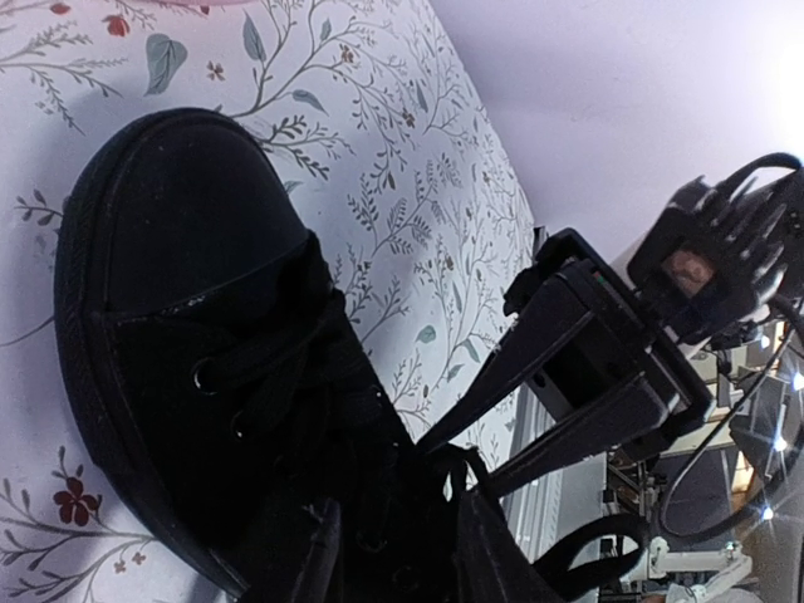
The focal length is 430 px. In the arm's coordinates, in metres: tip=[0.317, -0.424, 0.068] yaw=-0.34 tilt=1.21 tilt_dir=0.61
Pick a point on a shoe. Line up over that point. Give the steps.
Shoe: pixel (235, 417)
Where the gripper would land: (356, 509)
Offset right in the picture ~ -0.029 m
Offset up in the picture ~ 0.021 m
Picture right, in the arm's axes = (cos(yaw), sin(yaw)) = (cos(-0.34), sin(-0.34)) = (0.943, -0.333)
Picture up, in the arm's axes = (-sin(yaw), cos(yaw)) = (0.333, 0.943)
Move = offset right * picture right + offset up * picture up = -0.029 * (0.943, -0.333) + 0.021 * (0.333, 0.943) = (-0.020, 0.029) m
New position = tip + move = (0.317, -0.424) + (-0.020, 0.029) = (0.297, -0.395) m
Length of the move = sqrt((-0.020)**2 + 0.029**2) = 0.035 m
Already lined up (within 0.02 m)? 0.035 >= 0.02, so no
